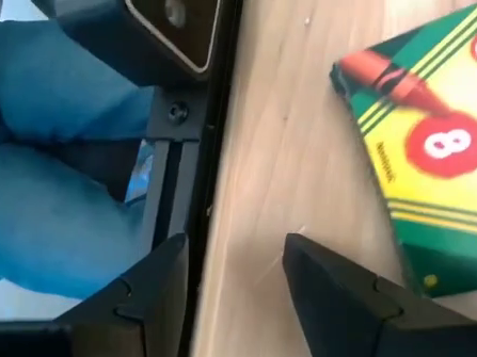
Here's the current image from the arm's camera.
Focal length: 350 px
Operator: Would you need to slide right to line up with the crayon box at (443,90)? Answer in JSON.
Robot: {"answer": true}
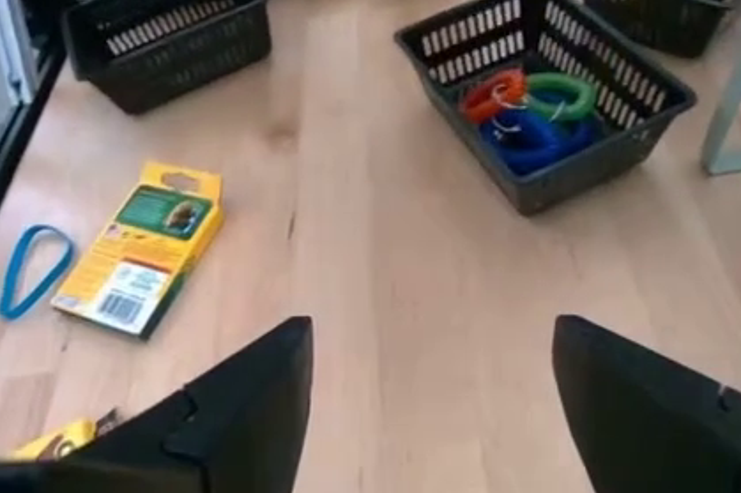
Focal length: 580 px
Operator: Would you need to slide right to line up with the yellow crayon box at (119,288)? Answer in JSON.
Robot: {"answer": false}
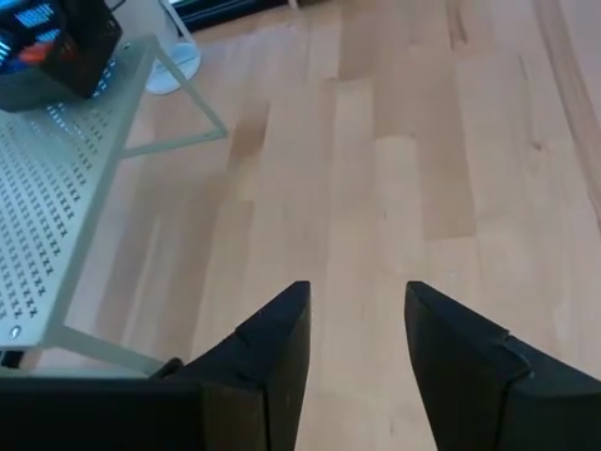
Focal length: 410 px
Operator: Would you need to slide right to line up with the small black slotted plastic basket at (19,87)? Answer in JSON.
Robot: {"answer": false}
